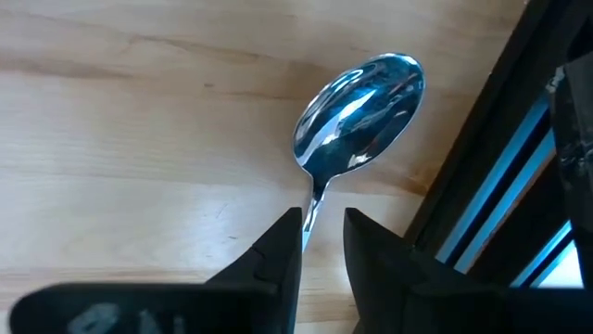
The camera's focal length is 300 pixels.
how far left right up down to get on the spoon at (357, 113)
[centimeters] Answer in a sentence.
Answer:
The end effector points straight at the spoon at (357, 113) after shifting 0.7 centimetres right and 4.0 centimetres up.
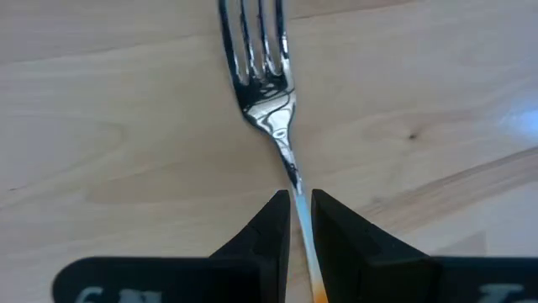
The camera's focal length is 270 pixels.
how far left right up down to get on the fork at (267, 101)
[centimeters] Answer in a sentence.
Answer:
The end effector points straight at the fork at (267, 101) after shifting 1.2 centimetres left and 3.7 centimetres up.
